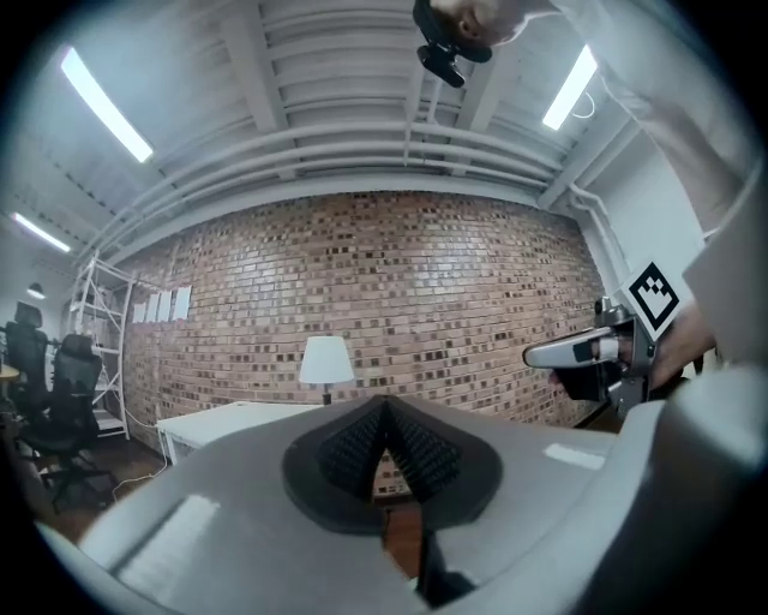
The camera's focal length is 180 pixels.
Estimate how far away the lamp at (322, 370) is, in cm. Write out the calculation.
True size: about 19.4 cm
Edges: (300, 370), (352, 370)
Size in pixels = 352 - 300 = 52 px
Depth = focal length * true size / size in pixels = 180 * 19.4 / 52 = 67.2 cm
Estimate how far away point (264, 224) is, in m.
1.309
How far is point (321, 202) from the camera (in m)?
1.389
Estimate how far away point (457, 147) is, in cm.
115.9
